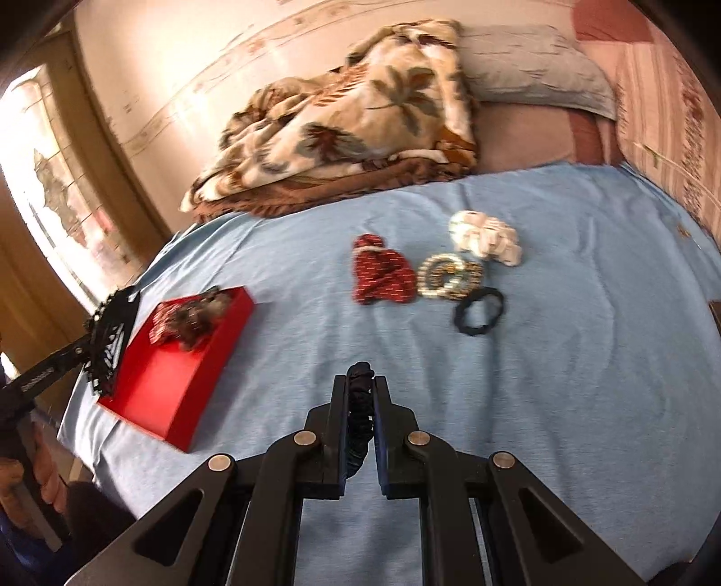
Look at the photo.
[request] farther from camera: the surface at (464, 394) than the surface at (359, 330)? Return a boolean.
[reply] false
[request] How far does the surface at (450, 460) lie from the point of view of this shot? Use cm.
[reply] 6.3
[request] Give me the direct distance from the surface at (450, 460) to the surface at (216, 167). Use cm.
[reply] 86.4
